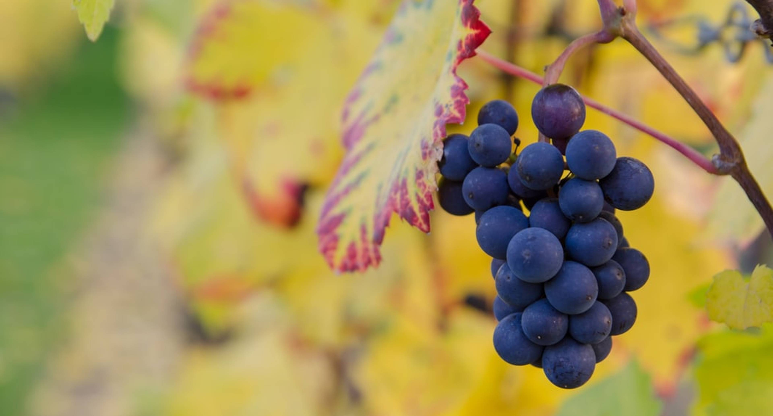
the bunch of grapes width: 4 centimeters.
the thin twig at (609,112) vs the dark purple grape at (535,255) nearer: The dark purple grape.
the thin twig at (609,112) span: 8 centimeters.
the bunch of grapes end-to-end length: 7 centimeters.
